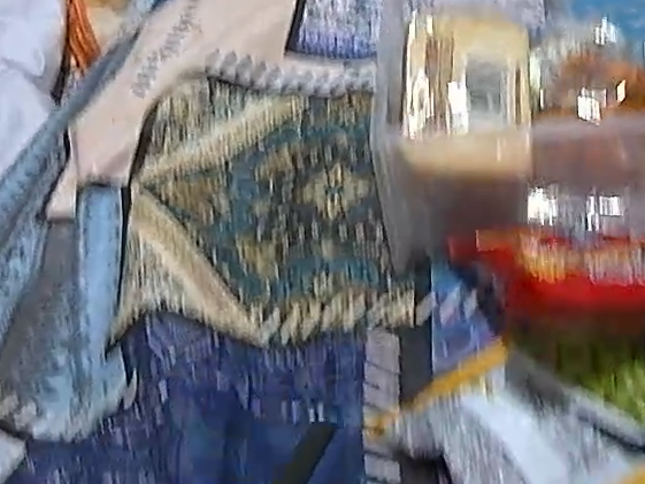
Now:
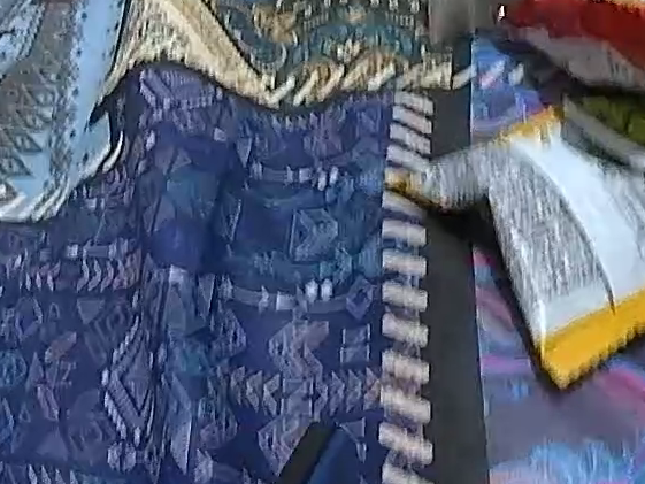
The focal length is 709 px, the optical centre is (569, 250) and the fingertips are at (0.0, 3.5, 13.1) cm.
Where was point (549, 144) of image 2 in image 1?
[493, 395]
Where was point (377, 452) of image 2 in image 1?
out of view
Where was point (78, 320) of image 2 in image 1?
out of view
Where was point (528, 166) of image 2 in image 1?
[475, 421]
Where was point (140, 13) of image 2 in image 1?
[137, 253]
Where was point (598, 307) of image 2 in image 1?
out of view
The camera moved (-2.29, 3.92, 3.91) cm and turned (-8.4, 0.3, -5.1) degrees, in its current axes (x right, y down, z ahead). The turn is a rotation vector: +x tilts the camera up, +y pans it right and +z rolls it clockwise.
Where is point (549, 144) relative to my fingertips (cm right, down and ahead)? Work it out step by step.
In image 1: (493, 395)
Lens distortion: small
With the camera's turn undone = (493, 395) rotated by (8.4, -0.3, 5.1) degrees = (483, 282)
Disparity in y = 282 − 144 = 138 px
Pixels from centre = 282 − 250 = 32 px
Depth = (focal length × move down − pixels from centre × move ahead) / disparity = (709 × 3.92 − 32 × 3.91) / 138 = (2779.28 − 125.12) / 138 = 2654.16 / 138 = 19.2 cm
Right of the camera = (x − centre x) × depth / focal length = (549 − 569) × 19.2 / 709 = -0.5 cm
Down from the camera = (y − centre y) × depth / focal length = (144 − 250) × 19.2 / 709 = -2.9 cm
Offset = (right, down, depth) − fingertips = (-0.5, -2.9, 19.2) − (0.0, 3.5, 13.1) = (-0.5, -6.4, 6.1) cm
Between the fingers? no
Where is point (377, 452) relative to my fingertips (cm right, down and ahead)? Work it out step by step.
In image 1: out of view, so can't triangulate
Depth ≈ 15.8 cm
Right of the camera ≈ -4.5 cm
Down from the camera ≈ 4.8 cm
Offset = (right, down, depth) − fingertips = (-4.5, 4.8, 15.8) − (0.0, 3.5, 13.1) = (-4.5, 1.3, 2.7) cm
Between the fingers? no
